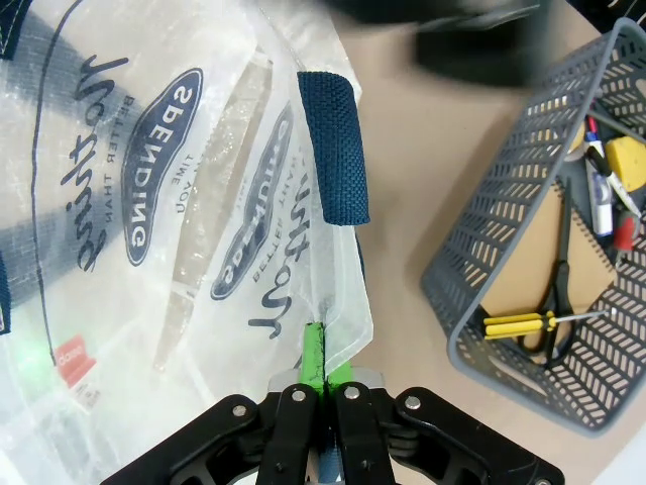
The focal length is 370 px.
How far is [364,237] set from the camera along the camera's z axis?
1.113 ft

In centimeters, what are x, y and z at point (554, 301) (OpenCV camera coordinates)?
(22.6, 5.0, 30.3)

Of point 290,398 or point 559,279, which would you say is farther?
point 559,279

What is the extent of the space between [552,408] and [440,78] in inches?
11.49

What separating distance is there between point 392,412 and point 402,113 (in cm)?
28.2

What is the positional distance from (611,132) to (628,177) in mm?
48

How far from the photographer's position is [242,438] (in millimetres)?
90

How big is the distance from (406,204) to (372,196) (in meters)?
0.033

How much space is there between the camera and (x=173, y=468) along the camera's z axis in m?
0.073

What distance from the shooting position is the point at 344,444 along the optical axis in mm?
80

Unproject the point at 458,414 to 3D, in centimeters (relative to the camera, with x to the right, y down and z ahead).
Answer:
(3.8, 4.6, 9.0)

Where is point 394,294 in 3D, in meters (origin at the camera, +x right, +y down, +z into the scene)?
(0.069, 0.043, 0.351)

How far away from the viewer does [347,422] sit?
0.087 meters

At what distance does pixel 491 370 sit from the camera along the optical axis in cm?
20.9

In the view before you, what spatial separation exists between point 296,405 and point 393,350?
0.285 meters

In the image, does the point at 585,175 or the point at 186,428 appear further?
the point at 585,175

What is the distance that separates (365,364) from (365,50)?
31.2 cm

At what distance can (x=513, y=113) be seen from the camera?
0.311 metres

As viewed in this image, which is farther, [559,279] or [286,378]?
[559,279]

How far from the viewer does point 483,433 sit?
0.082 metres

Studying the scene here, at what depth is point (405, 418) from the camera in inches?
3.61
